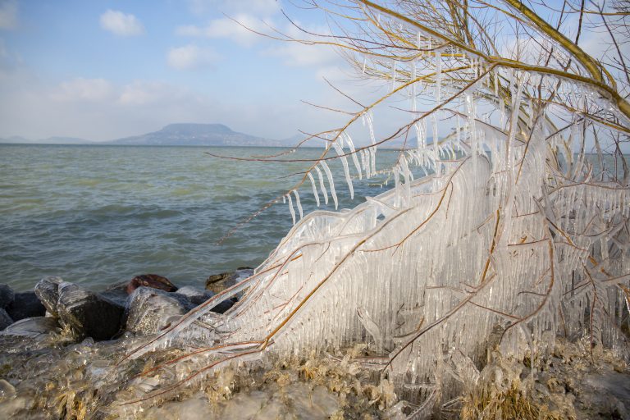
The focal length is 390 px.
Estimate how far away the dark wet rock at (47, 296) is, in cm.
353.7
